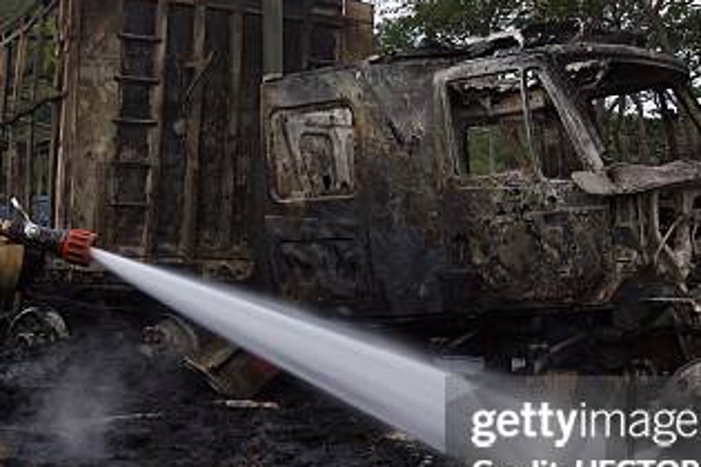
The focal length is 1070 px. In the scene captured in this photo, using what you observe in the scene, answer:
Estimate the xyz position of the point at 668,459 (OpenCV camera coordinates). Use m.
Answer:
(1.50, 1.06, 5.03)

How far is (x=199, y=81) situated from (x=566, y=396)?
13.2ft

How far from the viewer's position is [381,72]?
6301mm

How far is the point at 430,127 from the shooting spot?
6.07 meters

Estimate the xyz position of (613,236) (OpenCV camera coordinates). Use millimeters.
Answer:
(1319, 19, 5430)

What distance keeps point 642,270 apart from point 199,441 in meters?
2.76

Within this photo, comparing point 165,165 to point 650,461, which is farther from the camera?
point 165,165

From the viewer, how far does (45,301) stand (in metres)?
8.80

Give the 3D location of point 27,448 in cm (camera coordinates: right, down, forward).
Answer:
(-192, 128, 626)

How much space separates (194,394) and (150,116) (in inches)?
84.3

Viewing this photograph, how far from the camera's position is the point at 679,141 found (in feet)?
21.6

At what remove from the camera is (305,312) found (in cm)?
671

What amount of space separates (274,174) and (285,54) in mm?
2069

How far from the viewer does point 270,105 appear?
6.85 m

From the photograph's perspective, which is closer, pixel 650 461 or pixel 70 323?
pixel 650 461

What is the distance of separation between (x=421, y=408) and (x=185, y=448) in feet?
4.61

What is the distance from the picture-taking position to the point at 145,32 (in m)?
8.10

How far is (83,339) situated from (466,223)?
3.92 meters

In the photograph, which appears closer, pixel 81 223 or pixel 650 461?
pixel 650 461

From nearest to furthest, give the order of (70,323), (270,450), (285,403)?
(270,450)
(285,403)
(70,323)

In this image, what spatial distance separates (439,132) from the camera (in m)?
6.04

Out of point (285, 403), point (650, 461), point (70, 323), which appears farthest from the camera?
point (70, 323)

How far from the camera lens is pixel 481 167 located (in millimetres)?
6022
